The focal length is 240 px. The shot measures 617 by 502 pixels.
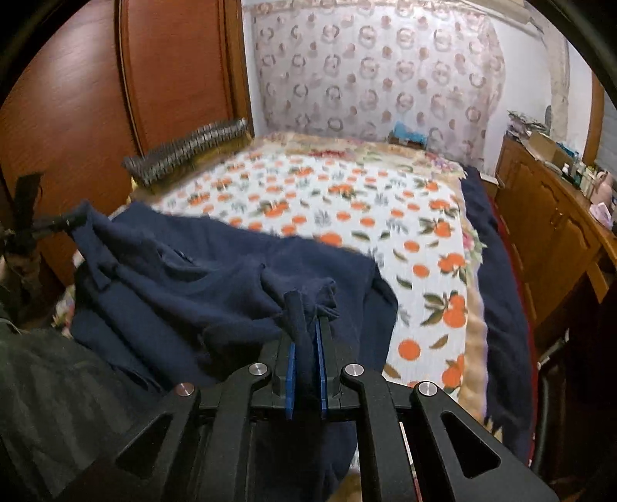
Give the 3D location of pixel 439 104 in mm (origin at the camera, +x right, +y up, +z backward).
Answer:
(1098, 1322, -1454)

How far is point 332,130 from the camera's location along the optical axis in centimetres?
199.6

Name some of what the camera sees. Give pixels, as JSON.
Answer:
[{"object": "orange-print sheet", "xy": [347, 201]}, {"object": "wooden cabinet", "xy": [555, 232]}]

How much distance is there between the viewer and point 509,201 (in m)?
1.334

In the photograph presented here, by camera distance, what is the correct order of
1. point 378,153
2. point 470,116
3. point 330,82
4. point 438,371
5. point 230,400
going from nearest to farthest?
point 230,400 < point 438,371 < point 378,153 < point 470,116 < point 330,82

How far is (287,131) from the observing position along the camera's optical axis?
2.141 meters

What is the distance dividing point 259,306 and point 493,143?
235.5cm

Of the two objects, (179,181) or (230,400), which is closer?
(230,400)

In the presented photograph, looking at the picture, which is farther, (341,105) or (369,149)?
(341,105)

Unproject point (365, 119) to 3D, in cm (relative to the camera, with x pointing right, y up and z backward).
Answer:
(51.4, 127.3, -181.7)

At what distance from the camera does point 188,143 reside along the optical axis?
1.340 ft

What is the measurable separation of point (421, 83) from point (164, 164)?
2044mm

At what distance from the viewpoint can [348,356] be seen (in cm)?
8.7

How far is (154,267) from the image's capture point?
0.569 feet

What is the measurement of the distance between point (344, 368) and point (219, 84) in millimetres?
1513

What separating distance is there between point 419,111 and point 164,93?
1872 millimetres

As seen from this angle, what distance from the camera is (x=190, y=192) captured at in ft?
1.277

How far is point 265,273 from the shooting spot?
160 millimetres
